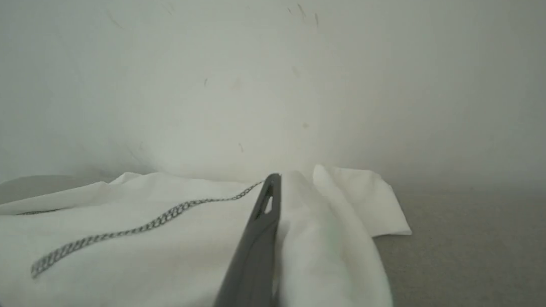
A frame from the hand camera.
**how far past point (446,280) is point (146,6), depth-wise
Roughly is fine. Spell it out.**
four inches

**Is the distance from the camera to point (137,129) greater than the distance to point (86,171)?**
no

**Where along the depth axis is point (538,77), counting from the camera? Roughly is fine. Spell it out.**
ten inches

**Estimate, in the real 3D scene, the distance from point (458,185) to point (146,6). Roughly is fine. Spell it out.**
twenty-one inches

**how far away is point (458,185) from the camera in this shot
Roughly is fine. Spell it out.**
fifteen inches

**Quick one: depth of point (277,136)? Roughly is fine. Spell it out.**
sixteen inches

